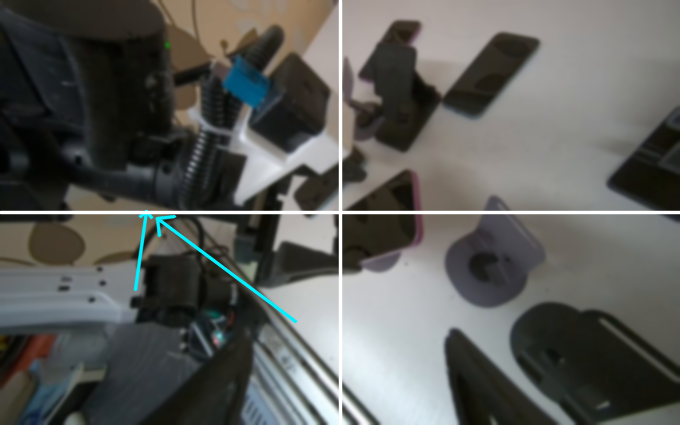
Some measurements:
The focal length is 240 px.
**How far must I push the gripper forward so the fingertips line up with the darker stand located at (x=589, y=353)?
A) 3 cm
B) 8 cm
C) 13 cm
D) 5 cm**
D) 5 cm

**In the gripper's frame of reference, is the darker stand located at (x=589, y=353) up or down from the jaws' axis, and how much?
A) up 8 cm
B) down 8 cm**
B) down 8 cm

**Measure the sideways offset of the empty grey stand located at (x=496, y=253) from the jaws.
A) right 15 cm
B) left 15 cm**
A) right 15 cm

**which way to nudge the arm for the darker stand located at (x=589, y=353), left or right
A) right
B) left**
A) right

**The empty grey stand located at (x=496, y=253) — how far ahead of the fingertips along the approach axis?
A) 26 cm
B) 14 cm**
B) 14 cm

